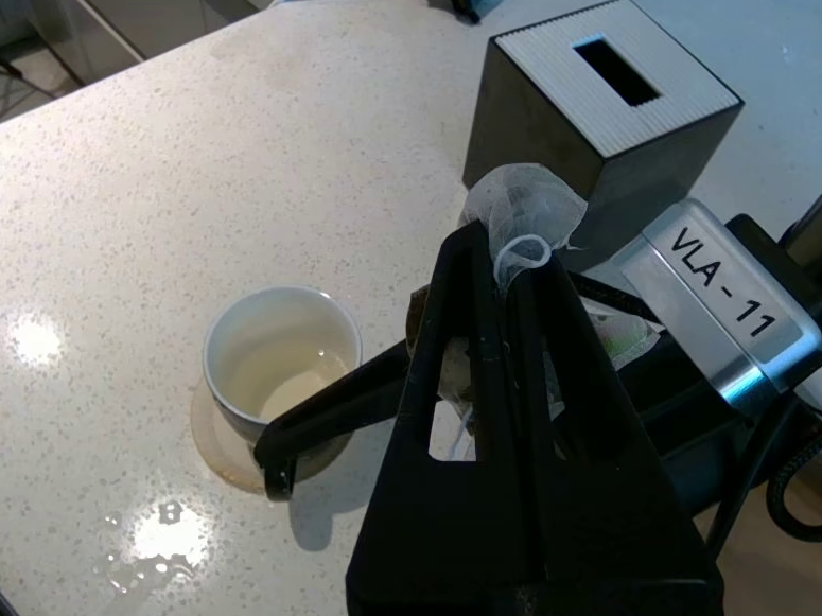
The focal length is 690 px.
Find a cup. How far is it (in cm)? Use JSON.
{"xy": [282, 339], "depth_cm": 43.4}
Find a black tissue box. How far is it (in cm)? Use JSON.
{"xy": [608, 108], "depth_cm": 45.3}
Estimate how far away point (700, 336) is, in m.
0.19
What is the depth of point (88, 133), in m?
0.59
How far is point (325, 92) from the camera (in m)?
0.65
